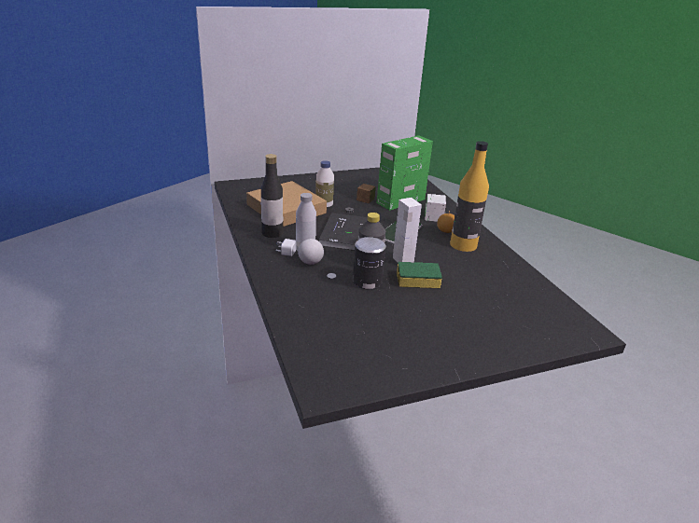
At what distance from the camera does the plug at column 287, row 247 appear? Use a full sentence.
The plug at column 287, row 247 lies at roughly 1.44 meters from the camera.
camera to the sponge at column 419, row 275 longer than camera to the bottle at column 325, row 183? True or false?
False.
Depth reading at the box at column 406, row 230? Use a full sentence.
The depth of the box at column 406, row 230 is 1.39 meters.
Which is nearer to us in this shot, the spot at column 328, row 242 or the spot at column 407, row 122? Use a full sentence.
Measured from the camera, the closer of the spot at column 328, row 242 and the spot at column 407, row 122 is the spot at column 328, row 242.
